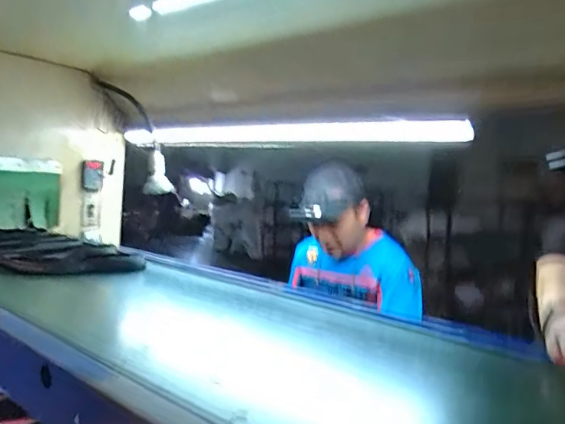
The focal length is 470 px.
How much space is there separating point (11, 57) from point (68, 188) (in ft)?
1.625

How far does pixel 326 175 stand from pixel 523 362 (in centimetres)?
82.4

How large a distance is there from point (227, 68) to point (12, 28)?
79.7 centimetres

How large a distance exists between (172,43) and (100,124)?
1.170 feet

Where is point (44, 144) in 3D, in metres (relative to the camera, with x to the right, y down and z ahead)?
(-0.830, -0.234, 1.627)

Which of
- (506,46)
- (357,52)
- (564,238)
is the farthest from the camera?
(564,238)

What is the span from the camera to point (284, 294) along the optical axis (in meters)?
0.866

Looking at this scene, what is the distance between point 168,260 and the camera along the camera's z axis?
3.638ft

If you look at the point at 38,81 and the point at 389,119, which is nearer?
the point at 389,119

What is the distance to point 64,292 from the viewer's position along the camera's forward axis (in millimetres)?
889

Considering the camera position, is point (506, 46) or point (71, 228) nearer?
point (506, 46)

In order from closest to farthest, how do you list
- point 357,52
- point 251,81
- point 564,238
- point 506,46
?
point 506,46, point 357,52, point 564,238, point 251,81

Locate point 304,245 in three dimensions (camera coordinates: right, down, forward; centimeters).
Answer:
(7.0, 10.7, 150.1)

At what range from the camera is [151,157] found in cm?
137.0

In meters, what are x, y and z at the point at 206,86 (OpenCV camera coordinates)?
(-0.244, -0.405, 1.507)

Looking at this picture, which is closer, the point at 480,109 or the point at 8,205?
the point at 480,109

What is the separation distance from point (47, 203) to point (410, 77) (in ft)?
3.631

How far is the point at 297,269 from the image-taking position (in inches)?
60.15

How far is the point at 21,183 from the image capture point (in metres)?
1.401

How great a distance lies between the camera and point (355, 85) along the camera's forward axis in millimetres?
1005

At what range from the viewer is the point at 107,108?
1.578m

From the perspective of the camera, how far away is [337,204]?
4.235ft

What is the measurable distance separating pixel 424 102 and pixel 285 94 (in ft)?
1.286
